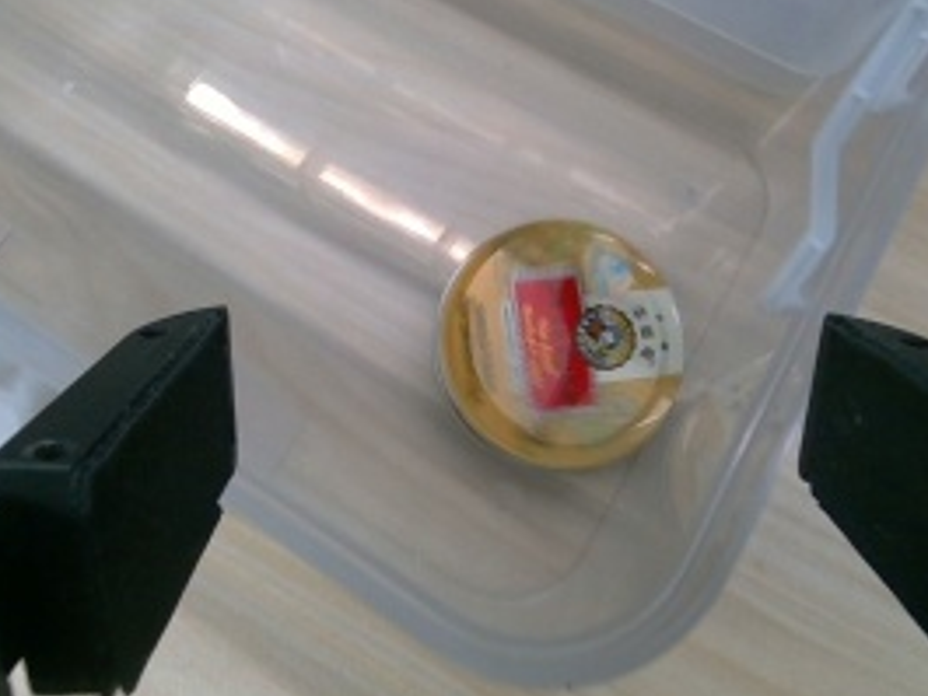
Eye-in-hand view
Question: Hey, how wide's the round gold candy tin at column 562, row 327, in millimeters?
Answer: 69 mm or so.

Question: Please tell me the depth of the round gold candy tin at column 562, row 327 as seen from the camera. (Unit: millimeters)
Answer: Maybe 218 mm.

